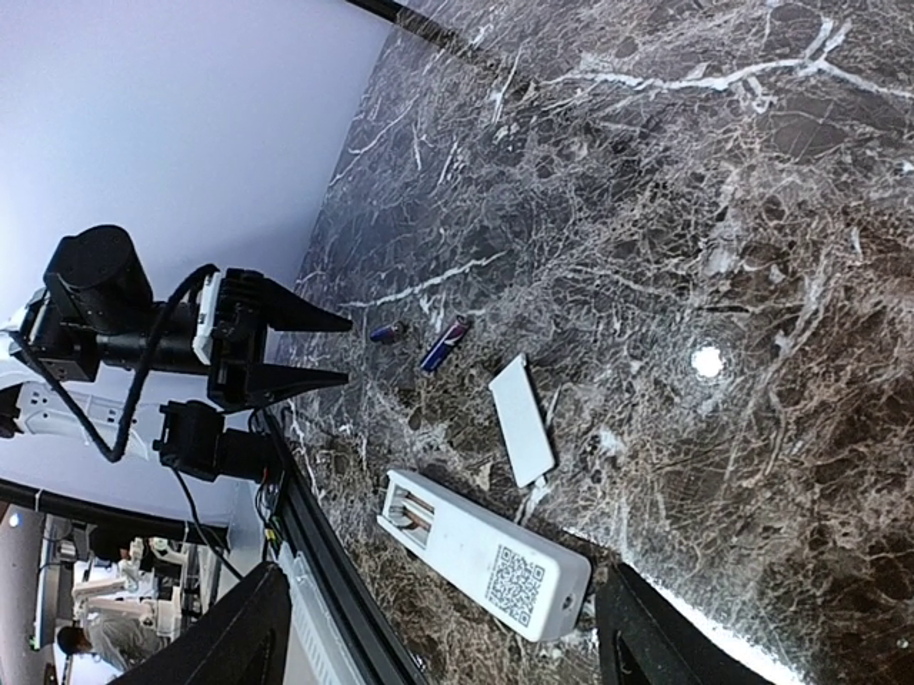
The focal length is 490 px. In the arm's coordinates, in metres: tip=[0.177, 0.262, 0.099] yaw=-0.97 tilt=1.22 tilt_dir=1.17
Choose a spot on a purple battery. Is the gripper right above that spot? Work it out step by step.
Purple battery: at (454, 331)
Spot straight below the gripper: (675, 567)
Error right in the picture: about -0.118 m
Error up in the picture: about 0.139 m
Picture right, in the arm's axes = (cos(yaw), sin(yaw)) = (cos(-0.97), sin(-0.97)) = (0.565, -0.825)
Picture up, in the arm's axes = (-sin(yaw), cos(yaw)) = (0.825, 0.565)
Move = error right * picture right + error up * picture up = -0.118 * (0.565, -0.825) + 0.139 * (0.825, 0.565) = (0.048, 0.176) m
Goal = tip + move = (0.177, 0.262) + (0.048, 0.176) = (0.225, 0.438) m
Distance to move = sqrt(0.048^2 + 0.176^2) = 0.182 m
Lined up (within 0.02 m)? 0.182 >= 0.02, so no
